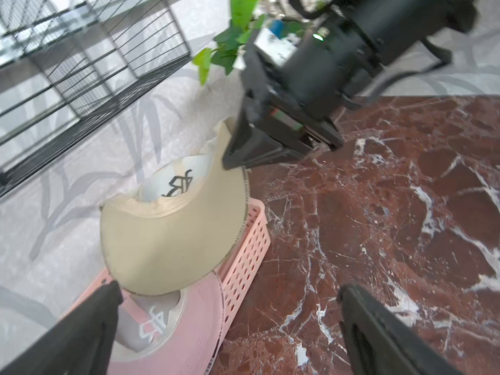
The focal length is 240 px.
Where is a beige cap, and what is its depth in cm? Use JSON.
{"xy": [169, 238], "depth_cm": 26.5}
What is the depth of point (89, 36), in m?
0.426
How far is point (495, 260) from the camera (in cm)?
28.5
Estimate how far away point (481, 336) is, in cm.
24.5
